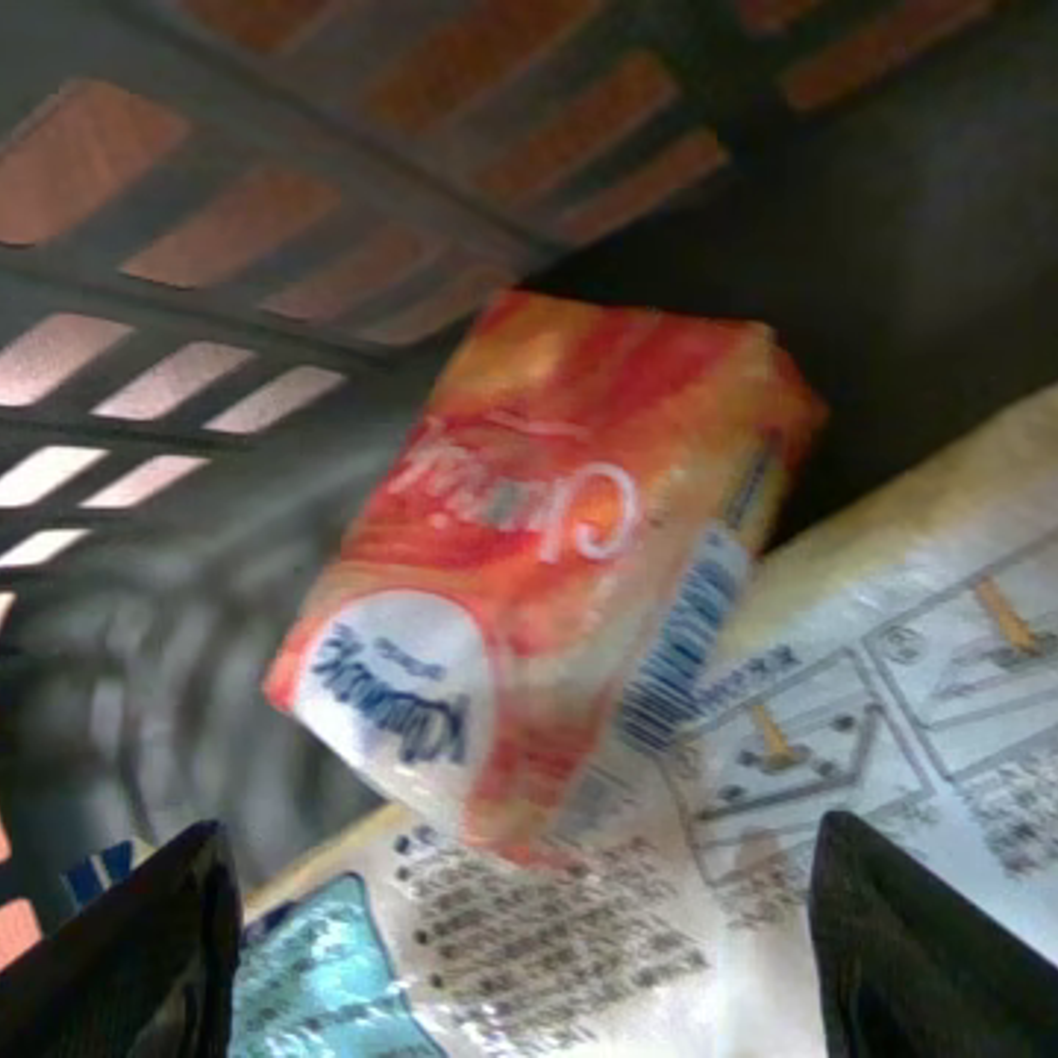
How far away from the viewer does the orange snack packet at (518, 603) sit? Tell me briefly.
Looks like 121 mm.
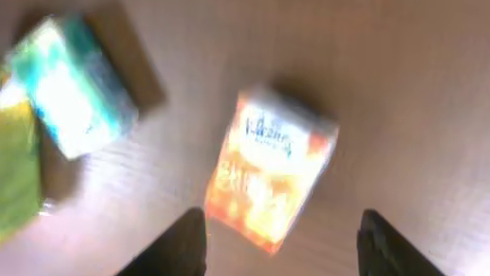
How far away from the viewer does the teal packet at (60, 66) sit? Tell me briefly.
Looks like 220 mm.
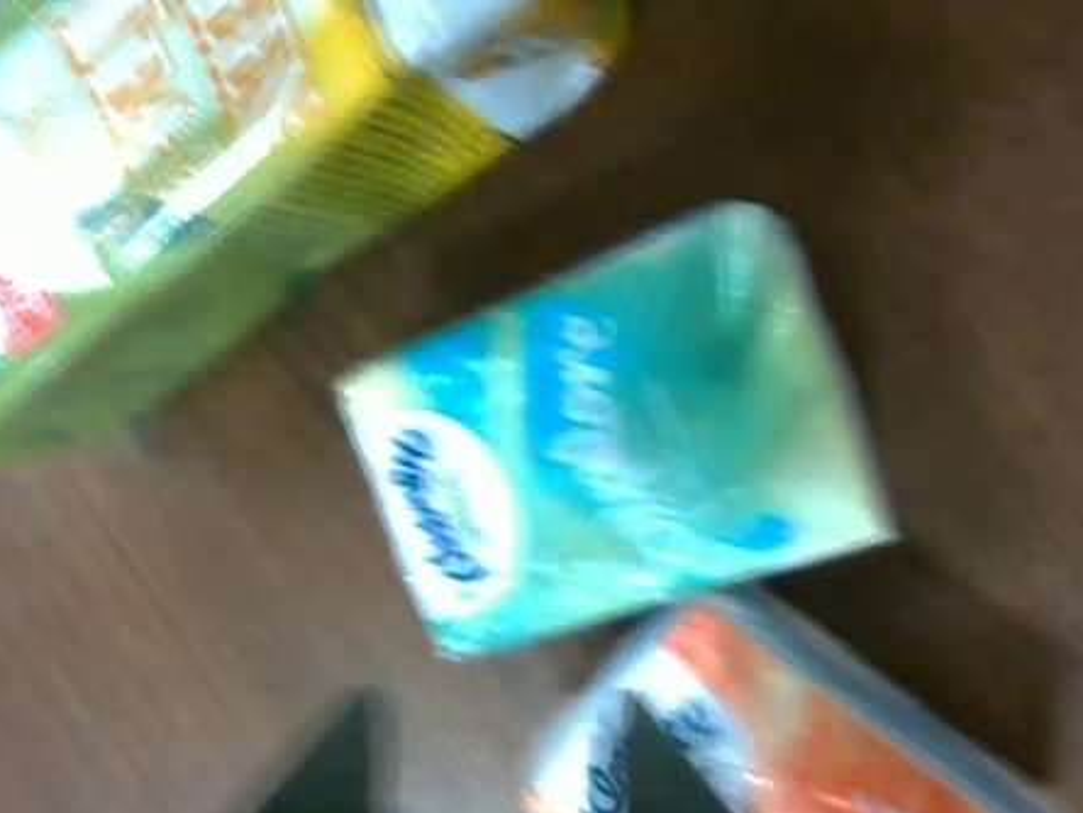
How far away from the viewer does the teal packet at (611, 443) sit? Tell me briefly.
Looks like 119 mm.
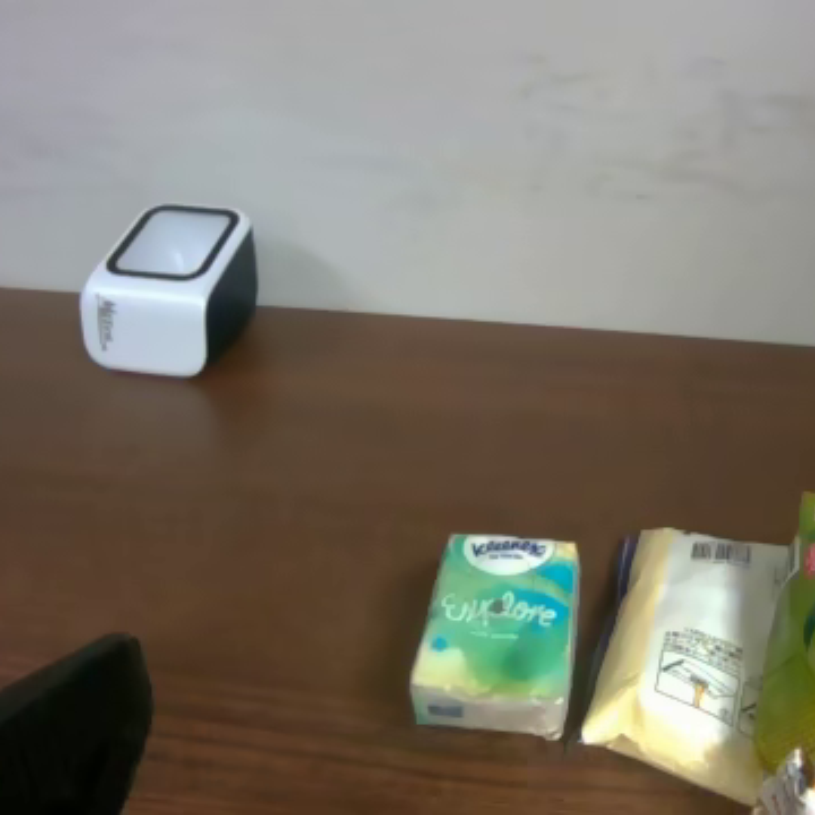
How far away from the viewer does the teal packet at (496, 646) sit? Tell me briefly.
Looks like 254 mm.
